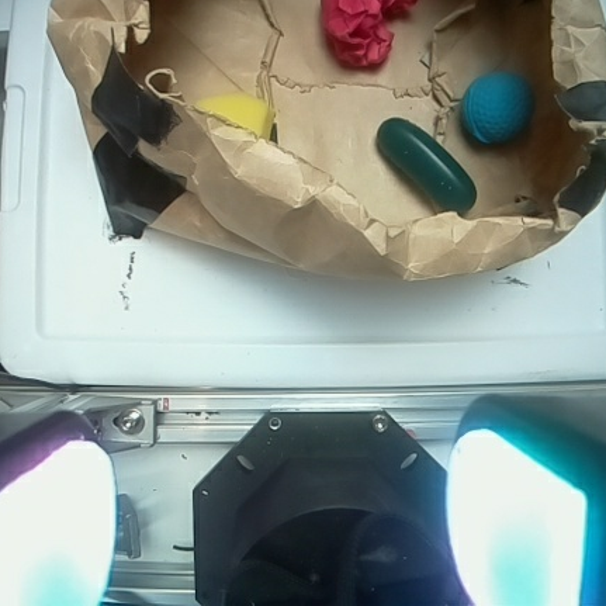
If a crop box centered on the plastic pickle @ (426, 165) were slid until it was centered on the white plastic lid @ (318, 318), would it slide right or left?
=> left
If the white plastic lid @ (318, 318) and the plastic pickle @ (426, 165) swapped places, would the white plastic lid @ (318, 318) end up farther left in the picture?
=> no
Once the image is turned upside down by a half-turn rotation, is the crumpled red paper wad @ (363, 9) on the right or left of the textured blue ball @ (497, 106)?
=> right
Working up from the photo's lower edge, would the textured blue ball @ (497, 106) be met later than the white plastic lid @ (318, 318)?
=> yes
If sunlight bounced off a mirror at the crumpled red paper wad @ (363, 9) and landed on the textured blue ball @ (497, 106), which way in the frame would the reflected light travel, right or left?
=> right
